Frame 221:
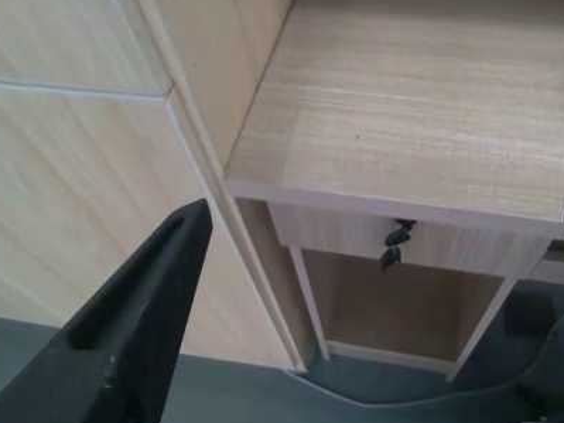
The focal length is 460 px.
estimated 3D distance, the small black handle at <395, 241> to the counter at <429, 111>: 129 millimeters
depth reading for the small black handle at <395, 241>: 418 millimeters
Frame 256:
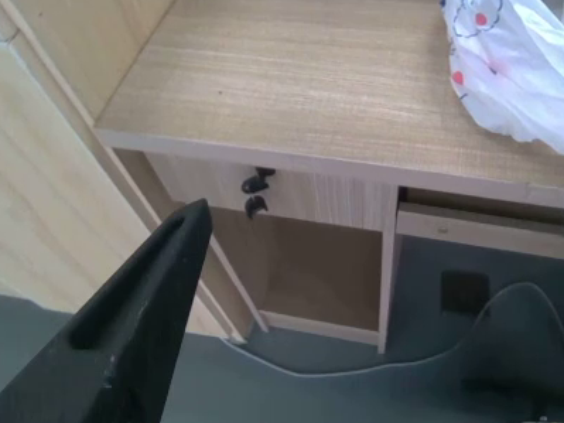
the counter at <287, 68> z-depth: 490 millimeters
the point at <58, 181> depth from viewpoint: 562 millimeters
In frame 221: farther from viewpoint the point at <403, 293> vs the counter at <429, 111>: The point at <403, 293>
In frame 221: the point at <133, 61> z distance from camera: 310 millimeters
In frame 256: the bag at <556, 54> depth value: 317 millimeters
